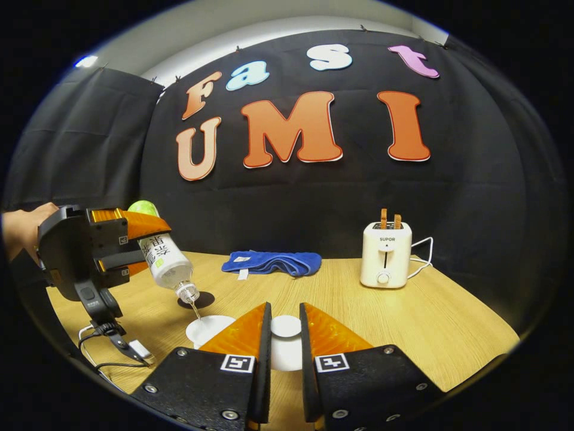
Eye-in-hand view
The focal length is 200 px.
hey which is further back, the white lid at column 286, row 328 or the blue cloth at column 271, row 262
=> blue cloth
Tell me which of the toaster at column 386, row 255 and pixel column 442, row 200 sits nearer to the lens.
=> toaster at column 386, row 255
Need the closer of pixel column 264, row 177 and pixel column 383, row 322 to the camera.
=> pixel column 383, row 322
